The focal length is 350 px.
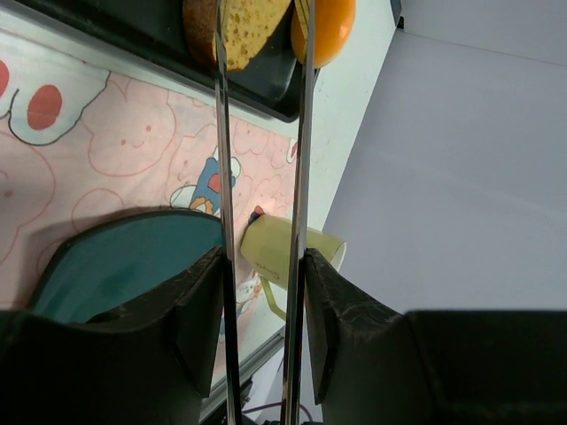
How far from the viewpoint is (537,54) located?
24.39 inches

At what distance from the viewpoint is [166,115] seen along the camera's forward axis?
23.8 cm

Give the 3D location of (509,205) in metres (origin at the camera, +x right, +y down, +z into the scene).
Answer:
(0.449, -0.019, 0.663)

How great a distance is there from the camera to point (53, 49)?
0.16 metres

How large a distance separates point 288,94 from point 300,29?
7.0cm

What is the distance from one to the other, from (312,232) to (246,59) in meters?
0.21

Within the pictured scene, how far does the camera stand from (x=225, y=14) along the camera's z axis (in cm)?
22.1

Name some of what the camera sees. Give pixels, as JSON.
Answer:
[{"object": "yellow-green cup", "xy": [284, 253]}]

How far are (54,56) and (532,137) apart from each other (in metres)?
0.76

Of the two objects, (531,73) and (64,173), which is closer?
(64,173)

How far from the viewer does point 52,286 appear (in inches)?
7.35

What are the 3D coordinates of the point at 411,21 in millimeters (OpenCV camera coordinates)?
(268, -387, 686)

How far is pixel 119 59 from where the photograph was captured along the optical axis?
192 millimetres

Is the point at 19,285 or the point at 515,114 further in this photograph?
the point at 515,114

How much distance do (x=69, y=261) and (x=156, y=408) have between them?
0.15m

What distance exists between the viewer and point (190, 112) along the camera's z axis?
0.847 ft

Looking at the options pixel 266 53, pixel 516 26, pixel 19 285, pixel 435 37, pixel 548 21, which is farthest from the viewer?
pixel 435 37

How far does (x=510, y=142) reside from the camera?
65.7cm
